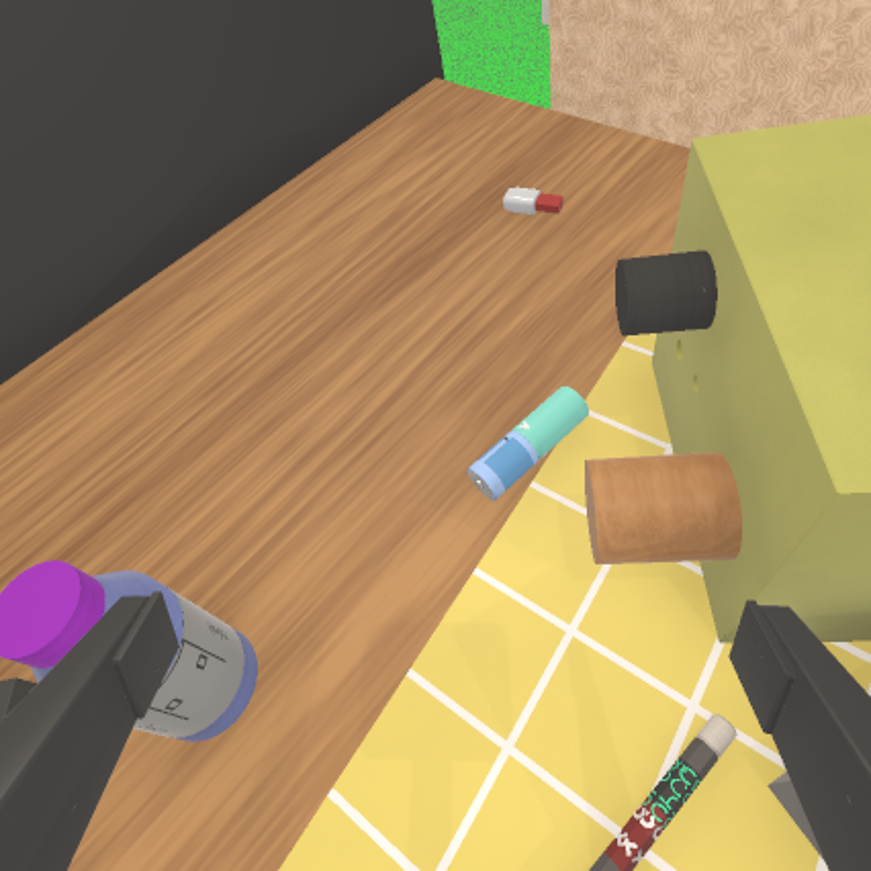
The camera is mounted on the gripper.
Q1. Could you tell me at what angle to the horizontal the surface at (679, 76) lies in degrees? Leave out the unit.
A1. 90

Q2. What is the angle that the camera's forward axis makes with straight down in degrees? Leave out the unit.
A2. 34

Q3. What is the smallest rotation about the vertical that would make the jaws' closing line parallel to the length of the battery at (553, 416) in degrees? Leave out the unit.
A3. 42

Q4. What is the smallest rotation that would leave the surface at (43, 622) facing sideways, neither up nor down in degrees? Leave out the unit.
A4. 90

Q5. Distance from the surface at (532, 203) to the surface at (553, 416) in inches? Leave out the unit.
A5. 7.5

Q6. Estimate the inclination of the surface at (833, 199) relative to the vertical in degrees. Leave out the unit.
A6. 90

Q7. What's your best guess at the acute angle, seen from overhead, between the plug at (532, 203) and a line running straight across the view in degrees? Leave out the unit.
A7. 25

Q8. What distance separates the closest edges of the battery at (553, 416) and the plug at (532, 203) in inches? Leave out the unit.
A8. 6.4

